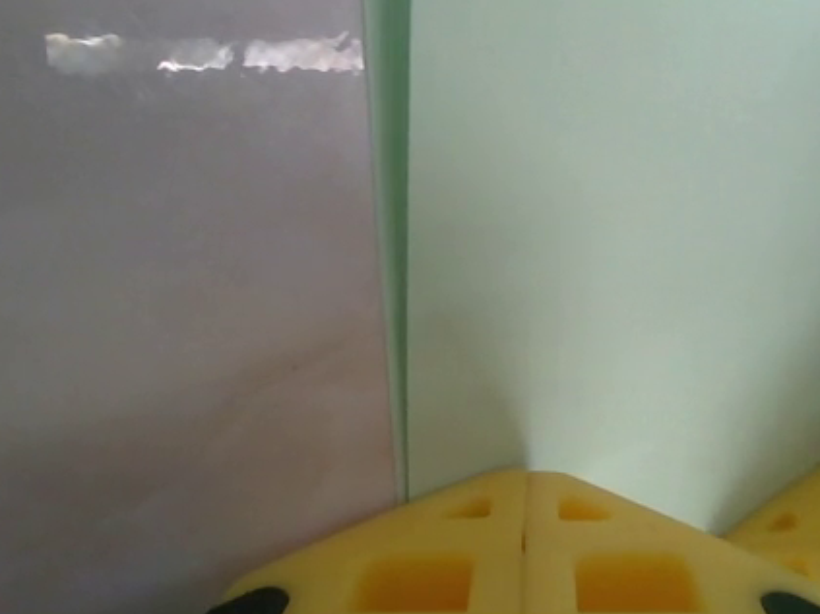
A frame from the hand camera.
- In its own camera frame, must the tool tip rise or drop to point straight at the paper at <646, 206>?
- Up, in the camera frame.
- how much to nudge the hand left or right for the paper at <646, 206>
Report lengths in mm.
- Something like 12 millimetres to the right.
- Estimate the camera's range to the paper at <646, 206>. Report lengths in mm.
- About 78 millimetres.
